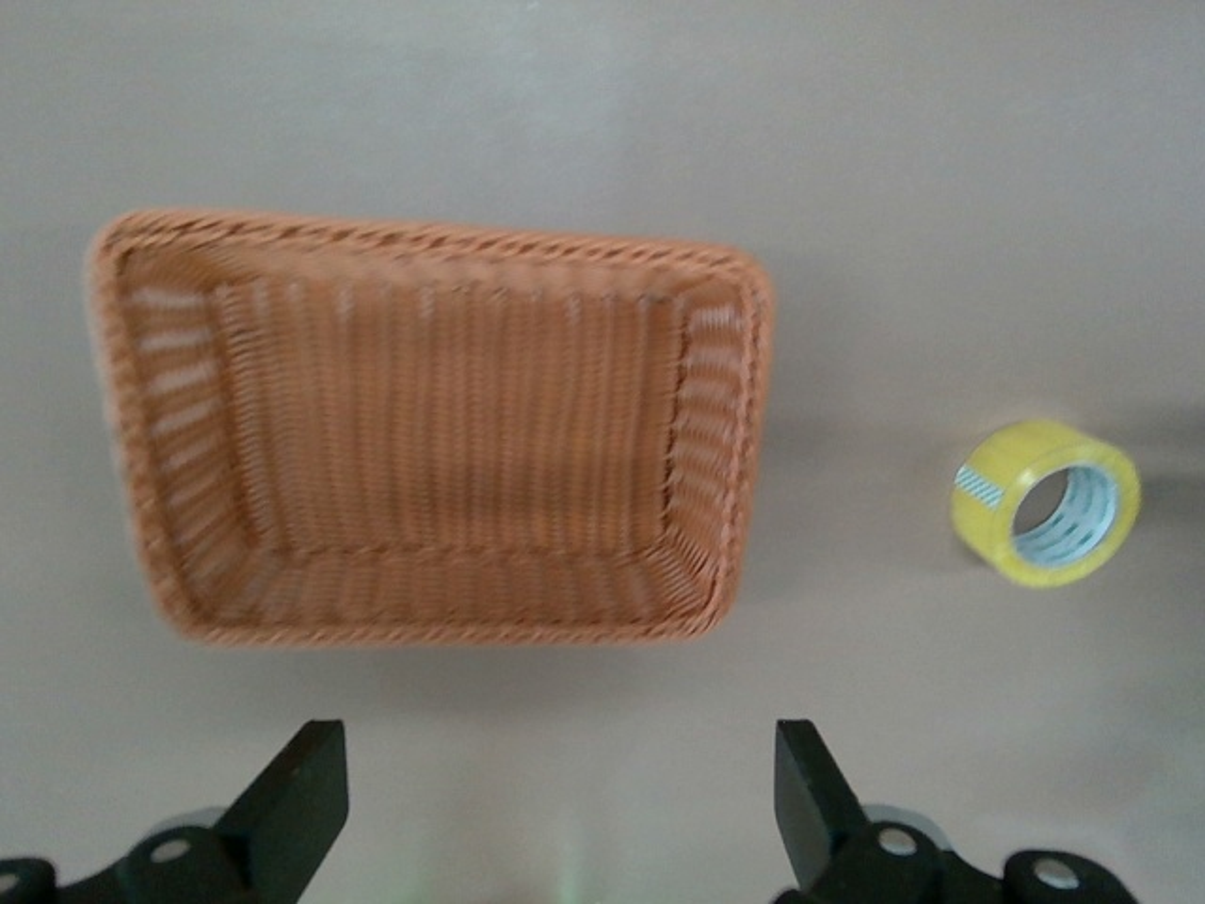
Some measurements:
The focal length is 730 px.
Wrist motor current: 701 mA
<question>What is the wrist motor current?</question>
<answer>701 mA</answer>
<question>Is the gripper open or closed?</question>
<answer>The gripper is open.</answer>
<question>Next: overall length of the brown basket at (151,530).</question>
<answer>about 0.34 meters</answer>
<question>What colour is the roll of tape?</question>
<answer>The roll of tape is yellow.</answer>
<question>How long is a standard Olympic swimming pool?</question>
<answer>A standard Olympic swimming pool is 50 metres long.</answer>
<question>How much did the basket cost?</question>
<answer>I can't tell the basket's price from a photo.</answer>
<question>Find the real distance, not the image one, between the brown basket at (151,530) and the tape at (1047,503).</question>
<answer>about 0.60 meters</answer>
